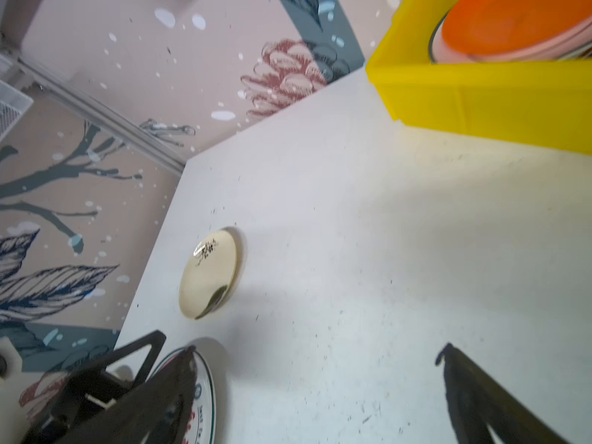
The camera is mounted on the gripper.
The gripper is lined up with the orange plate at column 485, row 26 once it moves 17.1 centimeters to the right and 13.9 centimeters up.
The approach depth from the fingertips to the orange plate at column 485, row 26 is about 25.5 centimeters.
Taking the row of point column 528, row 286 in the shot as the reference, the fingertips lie below it.
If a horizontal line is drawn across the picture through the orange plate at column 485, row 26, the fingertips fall below it.
